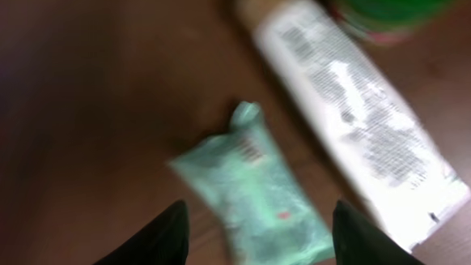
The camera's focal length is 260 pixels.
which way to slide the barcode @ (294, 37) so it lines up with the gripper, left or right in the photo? Left.
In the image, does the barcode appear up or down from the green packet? Up.
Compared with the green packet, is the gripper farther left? No.
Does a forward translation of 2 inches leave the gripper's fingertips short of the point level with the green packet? Yes.
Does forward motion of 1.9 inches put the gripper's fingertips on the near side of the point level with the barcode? Yes.
